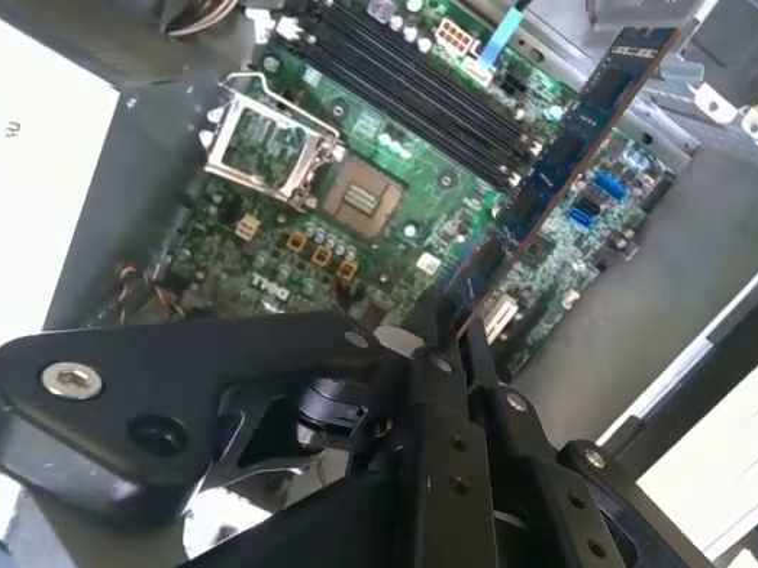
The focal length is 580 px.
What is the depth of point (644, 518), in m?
0.101
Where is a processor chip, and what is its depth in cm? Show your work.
Pixel: (363, 196)
Endpoints: (334, 181), (389, 216)
Size in pixels = √((389 - 334)² + (216 - 181)²) = 65 px
Real size ≈ 4.0 cm
Distance from the camera = focal length × real size / size in pixels = 580 × 4.0 / 65 = 35.7 cm
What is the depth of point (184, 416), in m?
0.075
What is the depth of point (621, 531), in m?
0.102
